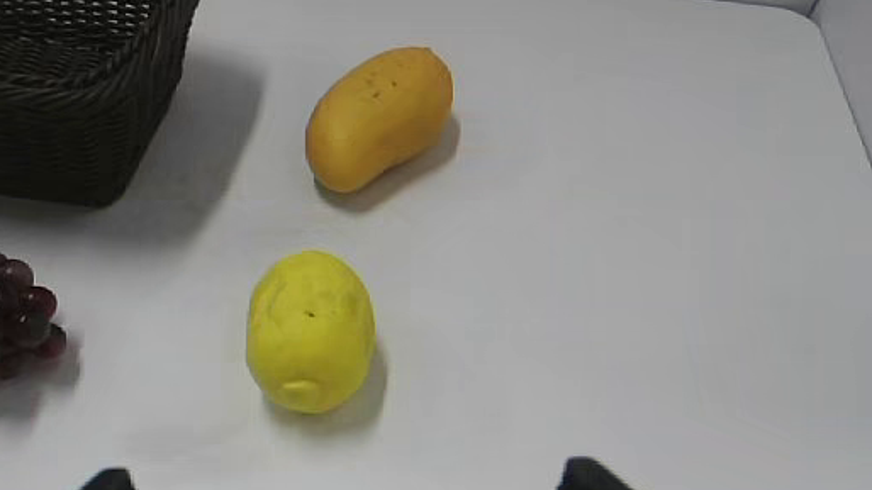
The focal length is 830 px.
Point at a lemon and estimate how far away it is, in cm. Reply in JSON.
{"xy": [313, 317], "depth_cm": 34.5}
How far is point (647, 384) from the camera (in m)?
0.400
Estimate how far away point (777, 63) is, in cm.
56.1
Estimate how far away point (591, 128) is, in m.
0.515
